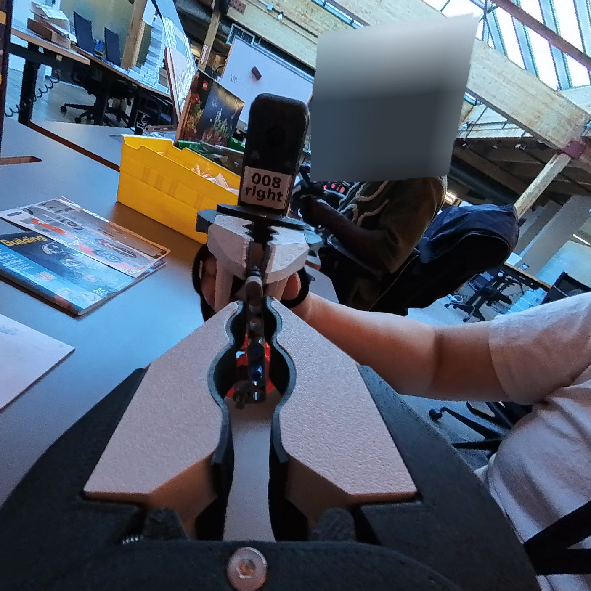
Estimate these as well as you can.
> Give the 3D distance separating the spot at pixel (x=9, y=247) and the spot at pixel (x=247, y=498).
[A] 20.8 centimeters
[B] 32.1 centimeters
B
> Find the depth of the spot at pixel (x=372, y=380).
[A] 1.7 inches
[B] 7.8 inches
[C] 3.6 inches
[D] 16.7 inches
C
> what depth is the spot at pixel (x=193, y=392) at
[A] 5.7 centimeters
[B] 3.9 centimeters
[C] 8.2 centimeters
C
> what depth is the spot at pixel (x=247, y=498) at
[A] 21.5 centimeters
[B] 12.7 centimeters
A
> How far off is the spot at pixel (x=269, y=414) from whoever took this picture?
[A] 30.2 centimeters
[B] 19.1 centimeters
A
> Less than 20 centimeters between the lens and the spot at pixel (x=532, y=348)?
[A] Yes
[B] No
B
